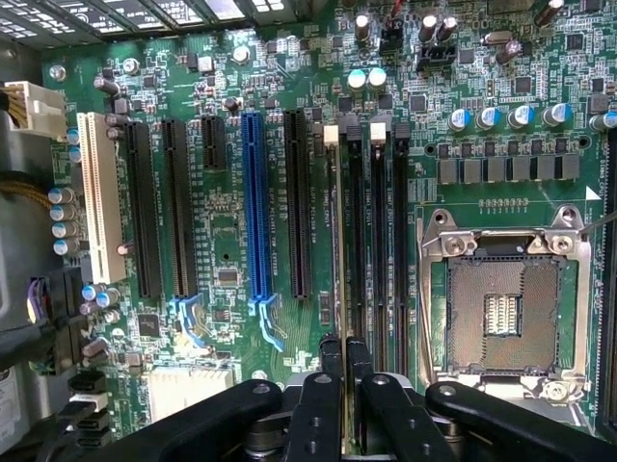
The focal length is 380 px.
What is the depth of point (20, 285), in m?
0.191
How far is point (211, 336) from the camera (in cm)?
20.2
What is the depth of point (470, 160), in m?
0.169
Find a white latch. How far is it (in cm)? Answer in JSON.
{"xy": [333, 134], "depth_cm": 16.4}
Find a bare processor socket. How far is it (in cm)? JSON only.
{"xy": [502, 313], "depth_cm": 17.9}
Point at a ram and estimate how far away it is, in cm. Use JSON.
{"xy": [338, 241], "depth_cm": 18.3}
